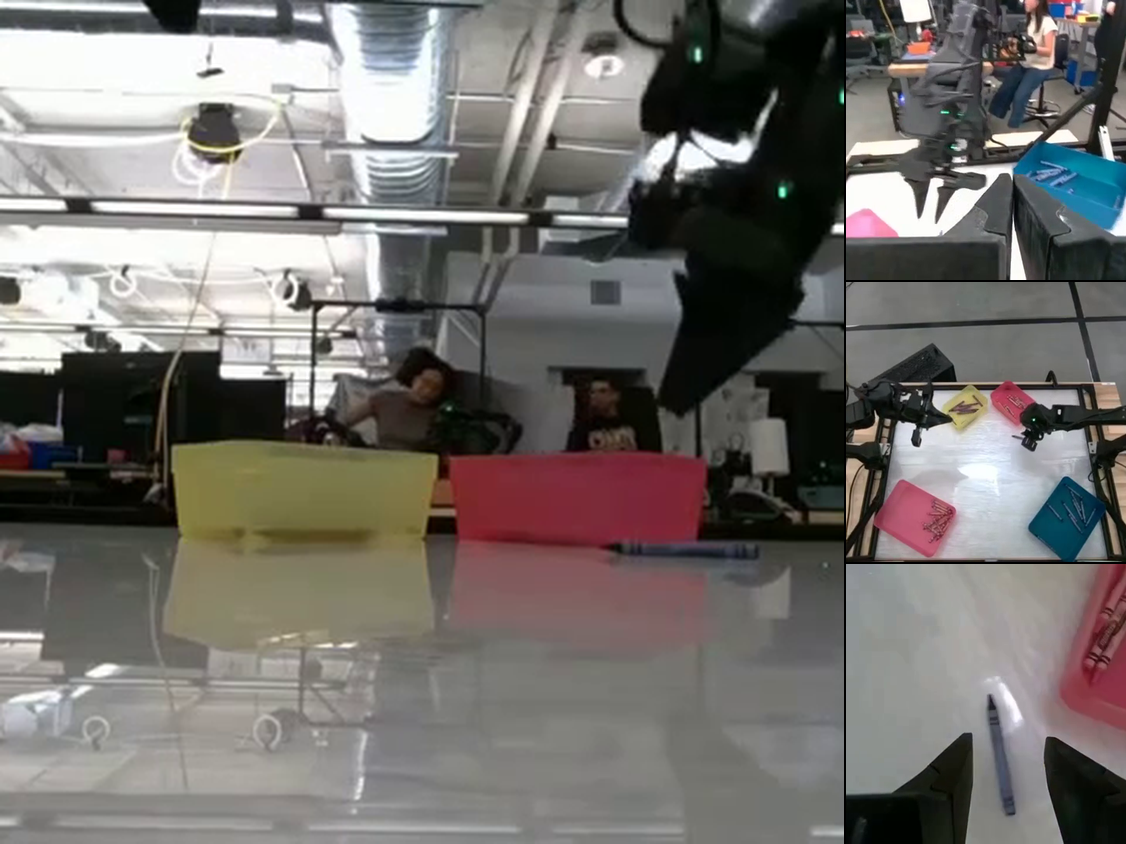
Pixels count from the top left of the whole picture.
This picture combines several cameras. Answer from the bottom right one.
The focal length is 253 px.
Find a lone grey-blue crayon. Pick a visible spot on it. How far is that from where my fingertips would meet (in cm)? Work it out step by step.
Where the fingertips would meet: at (1010, 748), depth ≈ 10.9 cm
Lone grey-blue crayon: at (1000, 755), depth ≈ 22.4 cm
Forward = object depth − fingertip depth = 22.4 − 10.9 = 11.5 cm
Right of the fingertips ≈ 0.2 cm
Down from the fingertips ≈ 2.6 cm
Distance = √(forward² + right² + down²) = √(11.5² + 0.2² + 2.6²) = 11.8 cm
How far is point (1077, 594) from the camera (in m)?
0.26
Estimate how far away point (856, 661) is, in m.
0.24
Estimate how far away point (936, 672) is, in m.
0.24
